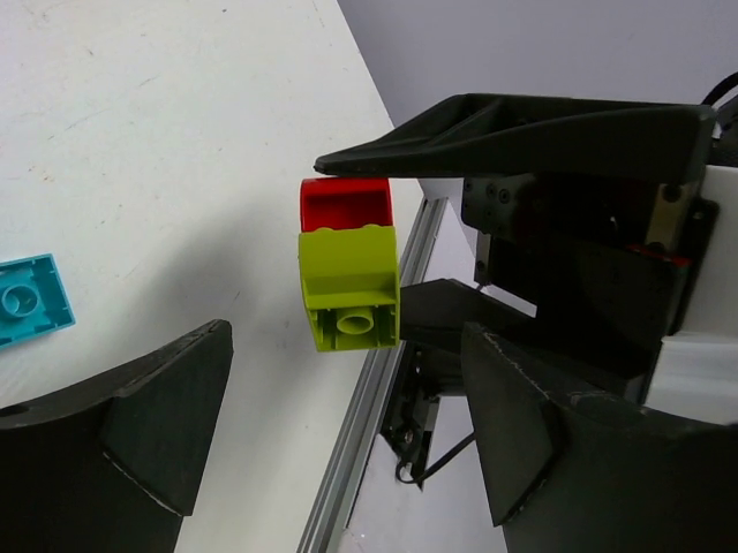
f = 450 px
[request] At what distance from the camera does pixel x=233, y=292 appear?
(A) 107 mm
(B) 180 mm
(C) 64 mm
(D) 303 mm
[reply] (D) 303 mm
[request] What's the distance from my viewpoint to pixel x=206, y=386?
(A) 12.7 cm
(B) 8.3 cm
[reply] (A) 12.7 cm
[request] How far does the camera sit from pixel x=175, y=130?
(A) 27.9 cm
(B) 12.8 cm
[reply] (A) 27.9 cm
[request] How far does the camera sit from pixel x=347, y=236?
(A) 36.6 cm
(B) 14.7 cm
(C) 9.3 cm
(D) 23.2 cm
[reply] (B) 14.7 cm
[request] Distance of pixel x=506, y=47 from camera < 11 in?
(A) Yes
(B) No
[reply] (B) No
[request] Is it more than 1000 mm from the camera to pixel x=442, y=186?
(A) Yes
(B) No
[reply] (B) No
